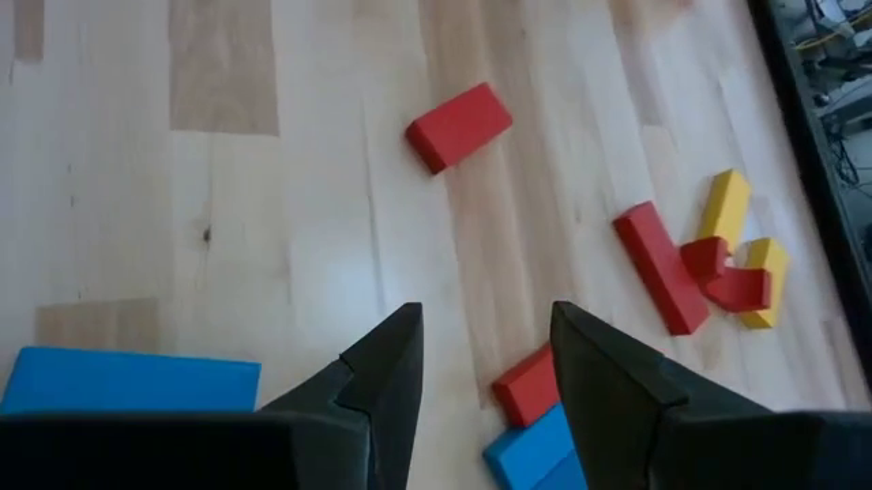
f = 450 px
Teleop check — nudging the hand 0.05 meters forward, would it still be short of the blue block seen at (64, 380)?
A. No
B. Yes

A

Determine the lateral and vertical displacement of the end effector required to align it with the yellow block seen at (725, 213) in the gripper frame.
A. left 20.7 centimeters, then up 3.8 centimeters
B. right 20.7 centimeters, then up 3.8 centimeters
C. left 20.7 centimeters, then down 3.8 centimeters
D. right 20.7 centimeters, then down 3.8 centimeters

D

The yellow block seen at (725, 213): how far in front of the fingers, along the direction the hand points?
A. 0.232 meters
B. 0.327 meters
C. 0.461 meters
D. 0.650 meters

A

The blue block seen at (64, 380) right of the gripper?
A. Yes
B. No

B

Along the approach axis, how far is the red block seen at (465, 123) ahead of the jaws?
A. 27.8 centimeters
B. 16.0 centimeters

B

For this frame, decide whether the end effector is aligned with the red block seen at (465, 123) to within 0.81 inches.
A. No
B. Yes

A

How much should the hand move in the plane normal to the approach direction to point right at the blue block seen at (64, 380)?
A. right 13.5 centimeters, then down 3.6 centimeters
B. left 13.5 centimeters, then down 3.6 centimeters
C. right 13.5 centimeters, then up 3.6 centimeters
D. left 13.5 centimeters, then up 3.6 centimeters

B

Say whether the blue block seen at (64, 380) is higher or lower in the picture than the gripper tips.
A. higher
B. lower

B

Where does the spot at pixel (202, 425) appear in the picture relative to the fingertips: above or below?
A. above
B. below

B

